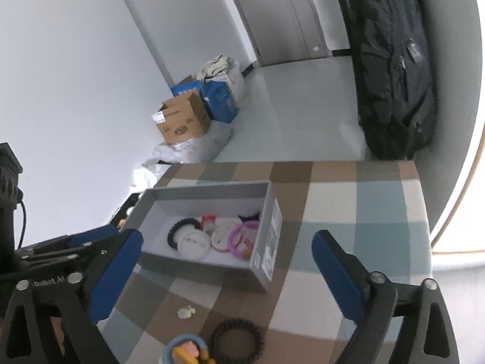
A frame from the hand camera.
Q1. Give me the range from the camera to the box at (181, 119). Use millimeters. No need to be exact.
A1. about 1160 mm

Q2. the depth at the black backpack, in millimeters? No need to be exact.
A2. about 277 mm

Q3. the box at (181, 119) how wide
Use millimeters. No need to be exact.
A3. about 293 mm

